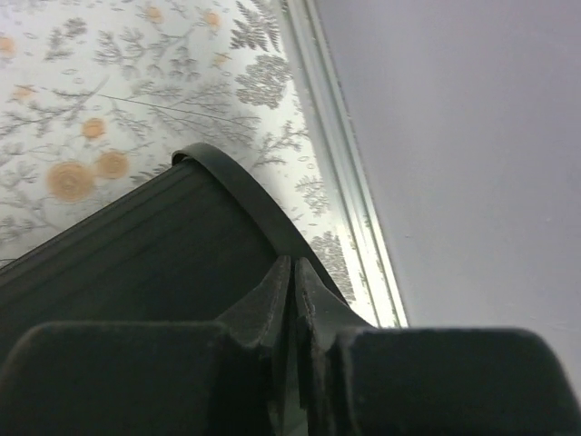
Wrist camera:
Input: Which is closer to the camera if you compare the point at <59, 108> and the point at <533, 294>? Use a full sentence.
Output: Out of the point at <59, 108> and the point at <533, 294>, closest to the camera is the point at <533, 294>.
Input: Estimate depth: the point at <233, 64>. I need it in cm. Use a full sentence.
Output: The distance from the camera to the point at <233, 64> comes out to 37.7 centimeters.
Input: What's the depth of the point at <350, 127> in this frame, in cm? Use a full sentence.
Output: The camera sees the point at <350, 127> at a depth of 45.6 centimeters.
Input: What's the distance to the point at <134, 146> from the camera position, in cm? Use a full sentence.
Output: The point at <134, 146> is at a depth of 35.0 centimeters.
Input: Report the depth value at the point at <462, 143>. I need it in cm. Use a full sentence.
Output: The distance between the lens and the point at <462, 143> is 29.0 centimeters.
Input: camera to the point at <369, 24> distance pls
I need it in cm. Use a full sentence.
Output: The camera sees the point at <369, 24> at a depth of 36.9 centimeters.
